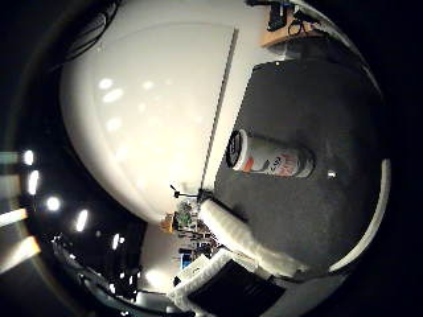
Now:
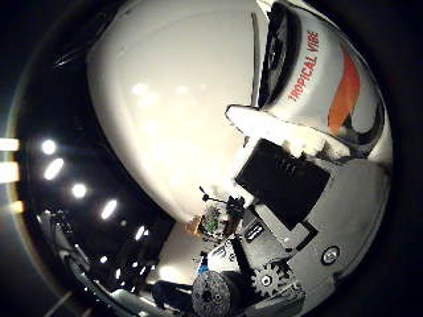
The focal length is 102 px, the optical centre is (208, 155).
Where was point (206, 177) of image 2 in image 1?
[175, 175]
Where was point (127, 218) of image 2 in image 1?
[100, 228]
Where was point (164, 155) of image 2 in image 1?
[133, 156]
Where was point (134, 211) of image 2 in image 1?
[105, 219]
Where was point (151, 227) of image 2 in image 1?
[125, 234]
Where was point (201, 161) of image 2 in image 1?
[170, 161]
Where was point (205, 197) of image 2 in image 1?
[176, 194]
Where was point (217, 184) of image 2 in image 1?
[186, 180]
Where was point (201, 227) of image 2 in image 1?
[175, 224]
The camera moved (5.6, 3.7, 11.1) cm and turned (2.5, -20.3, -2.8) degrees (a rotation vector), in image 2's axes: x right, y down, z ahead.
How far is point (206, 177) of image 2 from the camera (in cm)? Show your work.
In image 1: (175, 175)
Lens distortion: small
Without the rotation = (175, 175) rotated by (-2.5, 20.3, 2.8) degrees = (211, 178)
Shift in x = 211 - 206 = 5 px, too small to triangulate
Estimated depth: about 124.4 cm
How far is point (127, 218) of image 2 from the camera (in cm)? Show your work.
In image 1: (100, 228)
Lens distortion: too large to triangulate
Estimated depth: about 297.0 cm
